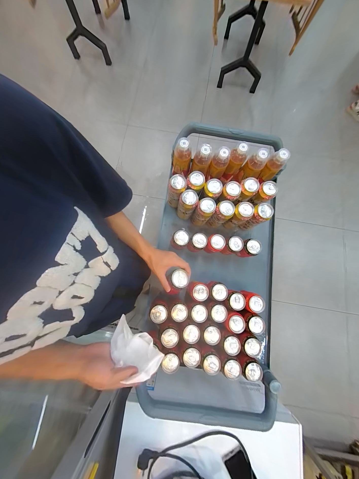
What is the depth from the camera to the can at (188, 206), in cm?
60.6
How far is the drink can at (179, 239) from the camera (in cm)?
61.6
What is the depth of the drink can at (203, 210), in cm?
60.4
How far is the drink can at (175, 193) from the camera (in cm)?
60.6
